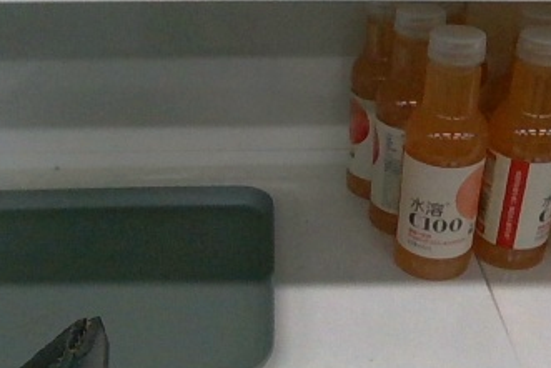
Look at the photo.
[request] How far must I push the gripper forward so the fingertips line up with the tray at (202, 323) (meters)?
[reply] ~0.294 meters
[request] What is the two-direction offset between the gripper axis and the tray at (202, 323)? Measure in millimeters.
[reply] Left: 90 millimeters, then down: 261 millimeters
